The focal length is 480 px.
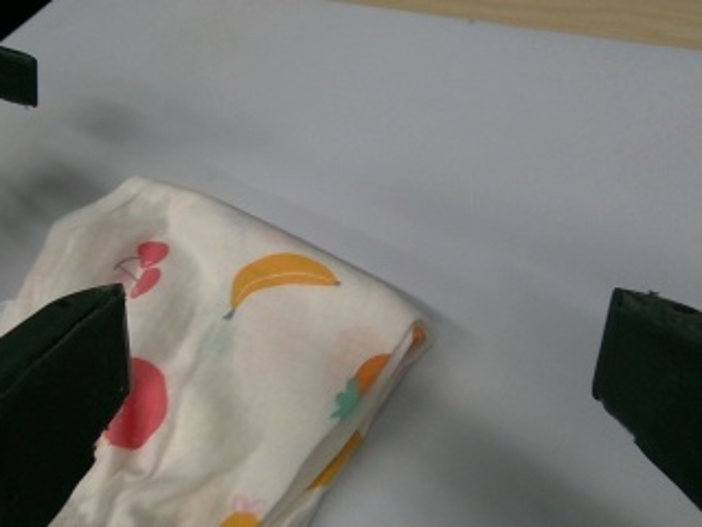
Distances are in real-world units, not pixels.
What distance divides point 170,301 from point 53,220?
12.8 centimetres

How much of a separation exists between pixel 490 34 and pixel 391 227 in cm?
12.7

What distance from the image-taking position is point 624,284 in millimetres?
161

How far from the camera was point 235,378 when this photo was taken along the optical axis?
0.510ft

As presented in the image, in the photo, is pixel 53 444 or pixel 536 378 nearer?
pixel 53 444

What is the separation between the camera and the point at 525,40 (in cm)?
23.8

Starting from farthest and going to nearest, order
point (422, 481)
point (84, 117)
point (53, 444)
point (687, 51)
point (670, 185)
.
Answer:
point (84, 117) > point (687, 51) > point (670, 185) > point (422, 481) > point (53, 444)

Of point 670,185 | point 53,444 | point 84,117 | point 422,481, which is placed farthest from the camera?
point 84,117

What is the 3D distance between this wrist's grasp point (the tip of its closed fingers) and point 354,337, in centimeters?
4.1

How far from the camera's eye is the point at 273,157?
0.236 metres

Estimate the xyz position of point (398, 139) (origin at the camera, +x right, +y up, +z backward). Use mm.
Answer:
(21, 57, -222)

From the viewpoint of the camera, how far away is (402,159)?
0.703 feet

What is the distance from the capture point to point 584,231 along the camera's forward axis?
174 millimetres

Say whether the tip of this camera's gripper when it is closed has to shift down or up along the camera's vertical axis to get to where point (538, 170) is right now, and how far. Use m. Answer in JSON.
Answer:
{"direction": "up", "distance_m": 0.043}

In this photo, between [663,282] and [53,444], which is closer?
[53,444]

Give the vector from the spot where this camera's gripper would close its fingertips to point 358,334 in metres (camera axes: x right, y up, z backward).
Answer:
(0.002, -0.016, -0.037)

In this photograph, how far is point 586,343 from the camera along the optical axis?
0.502 ft

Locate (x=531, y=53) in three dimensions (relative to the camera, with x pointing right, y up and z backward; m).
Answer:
(0.085, 0.099, -0.231)

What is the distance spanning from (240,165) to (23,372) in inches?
7.54

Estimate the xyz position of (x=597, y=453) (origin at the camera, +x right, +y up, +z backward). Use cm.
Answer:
(6.7, -5.2, -13.6)

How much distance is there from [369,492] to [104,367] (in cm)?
9.5

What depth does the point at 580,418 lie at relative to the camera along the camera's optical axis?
142mm

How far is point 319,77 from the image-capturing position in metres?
0.263

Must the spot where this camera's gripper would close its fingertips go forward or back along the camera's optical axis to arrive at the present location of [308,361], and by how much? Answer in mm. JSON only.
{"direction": "forward", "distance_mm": 40}

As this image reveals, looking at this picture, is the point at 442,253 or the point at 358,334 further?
the point at 442,253

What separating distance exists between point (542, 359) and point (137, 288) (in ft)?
0.477

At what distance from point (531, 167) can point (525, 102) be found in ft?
0.127
